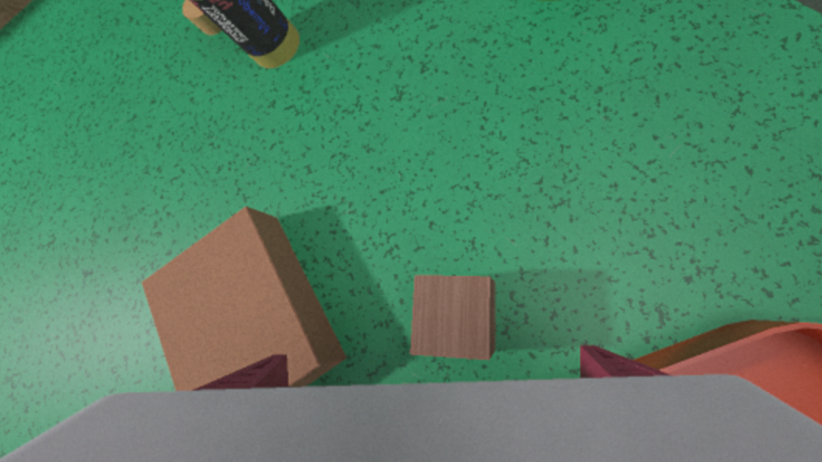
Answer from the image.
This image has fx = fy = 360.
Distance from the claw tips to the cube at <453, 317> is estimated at 0.06 m.
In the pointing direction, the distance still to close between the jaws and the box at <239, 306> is 0.09 m.
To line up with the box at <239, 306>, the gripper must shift left.
